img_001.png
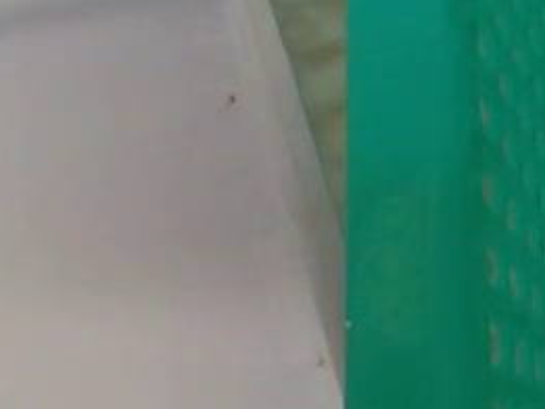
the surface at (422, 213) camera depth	3.7 inches
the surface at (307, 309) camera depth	7.7 inches
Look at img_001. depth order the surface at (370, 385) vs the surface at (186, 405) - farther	The surface at (186, 405)
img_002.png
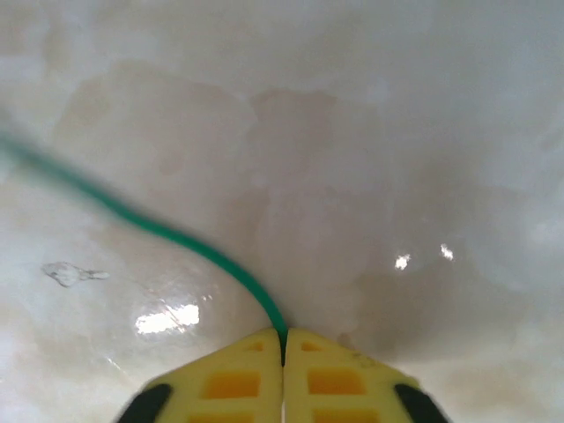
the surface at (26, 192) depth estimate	3.3 inches
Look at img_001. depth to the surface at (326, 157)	8.1 inches
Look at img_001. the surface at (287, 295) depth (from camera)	7.8 inches
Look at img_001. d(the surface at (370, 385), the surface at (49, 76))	6.4 inches
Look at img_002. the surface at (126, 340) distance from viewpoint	3.7 inches
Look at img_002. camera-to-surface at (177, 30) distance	2.8 inches
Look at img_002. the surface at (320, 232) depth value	3.3 inches
